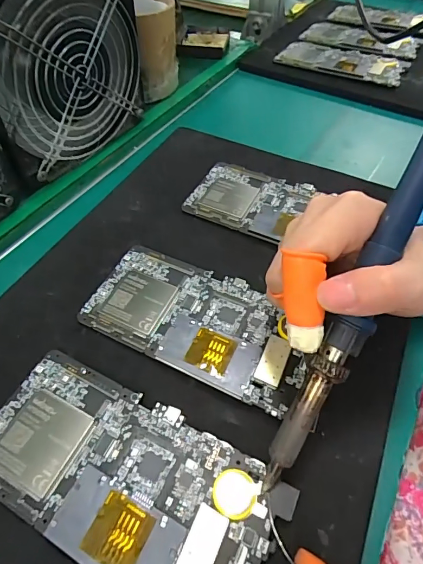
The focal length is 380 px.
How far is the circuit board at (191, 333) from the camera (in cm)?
24.8
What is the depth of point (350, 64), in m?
0.484
